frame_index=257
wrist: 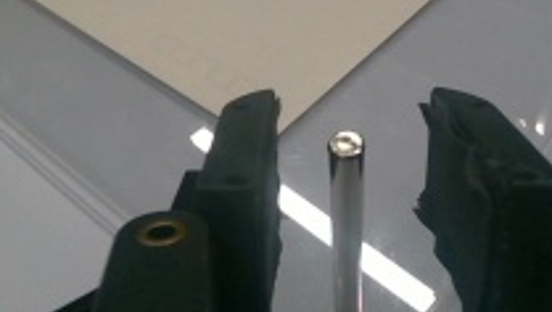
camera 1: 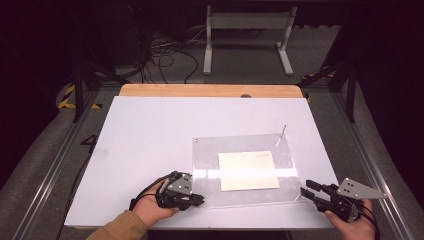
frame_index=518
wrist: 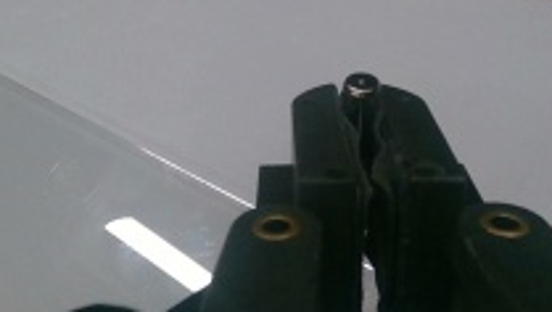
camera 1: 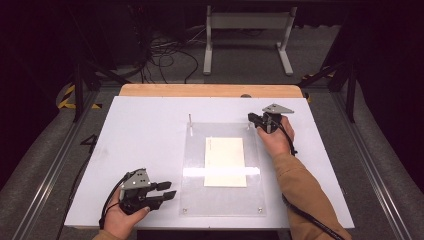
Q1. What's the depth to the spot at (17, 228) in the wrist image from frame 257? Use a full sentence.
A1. Along the camera's viewing axis, the spot at (17, 228) in the wrist image from frame 257 is 17.9 cm out.

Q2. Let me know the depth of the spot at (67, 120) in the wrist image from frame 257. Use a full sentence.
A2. The depth of the spot at (67, 120) in the wrist image from frame 257 is 20.6 cm.

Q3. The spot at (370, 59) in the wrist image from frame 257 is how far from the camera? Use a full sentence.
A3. The picture puts the spot at (370, 59) in the wrist image from frame 257 at a depth of 21.3 cm.

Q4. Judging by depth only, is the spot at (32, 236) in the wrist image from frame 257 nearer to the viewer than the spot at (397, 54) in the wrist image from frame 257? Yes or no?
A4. Yes

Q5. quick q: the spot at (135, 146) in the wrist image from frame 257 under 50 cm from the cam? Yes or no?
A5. Yes

